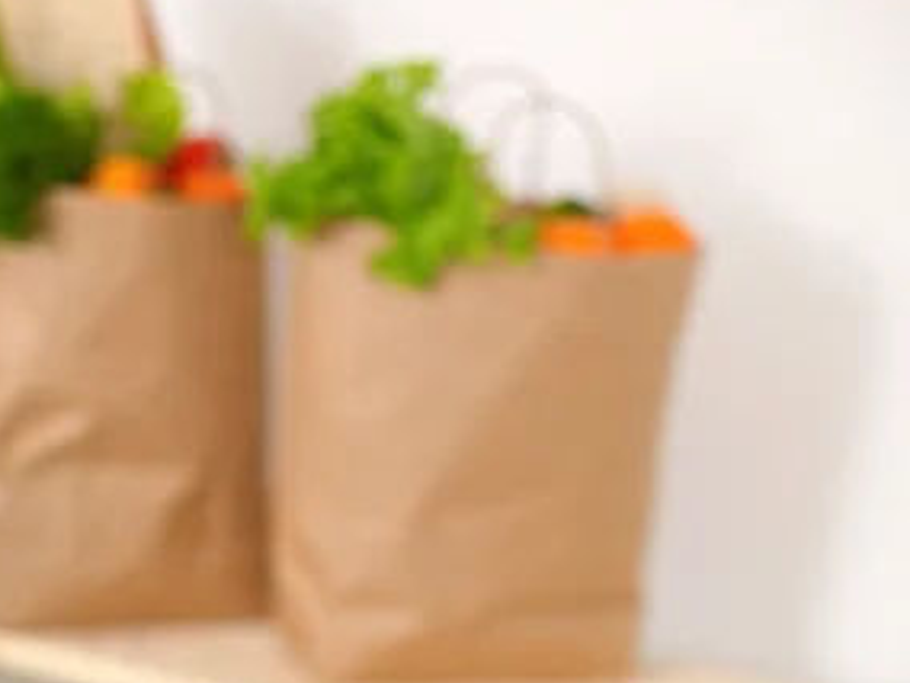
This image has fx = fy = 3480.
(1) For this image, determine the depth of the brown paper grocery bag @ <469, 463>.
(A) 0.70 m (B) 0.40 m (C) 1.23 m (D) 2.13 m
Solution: D
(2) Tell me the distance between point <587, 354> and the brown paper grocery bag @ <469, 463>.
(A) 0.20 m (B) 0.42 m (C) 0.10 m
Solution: C
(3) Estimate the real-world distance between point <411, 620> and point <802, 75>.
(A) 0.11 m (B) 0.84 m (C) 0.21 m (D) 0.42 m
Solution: D
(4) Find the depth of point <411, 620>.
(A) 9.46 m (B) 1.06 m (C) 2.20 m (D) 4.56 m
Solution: C
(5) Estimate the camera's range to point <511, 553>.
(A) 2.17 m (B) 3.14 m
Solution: A
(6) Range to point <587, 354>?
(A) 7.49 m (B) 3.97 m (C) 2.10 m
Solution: C
